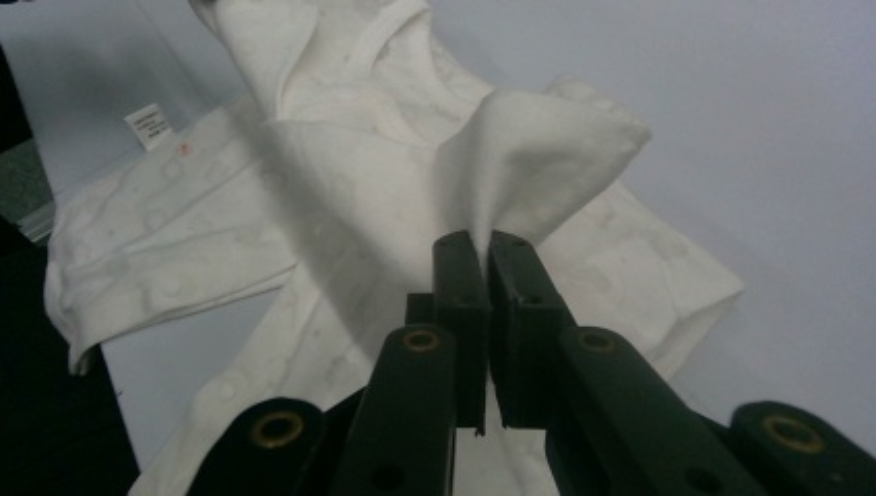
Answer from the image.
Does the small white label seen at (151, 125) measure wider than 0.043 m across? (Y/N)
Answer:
N
